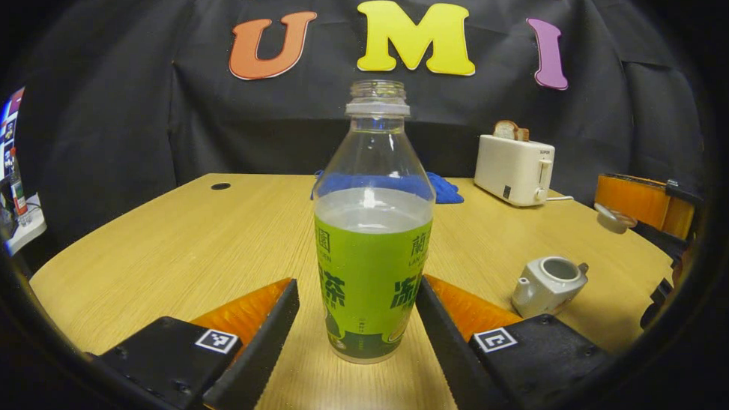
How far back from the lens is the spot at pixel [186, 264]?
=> 22 cm
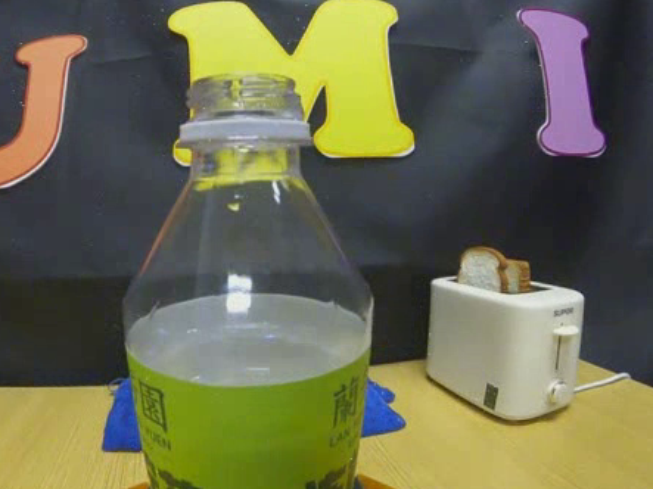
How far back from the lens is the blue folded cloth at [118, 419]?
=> 46 cm
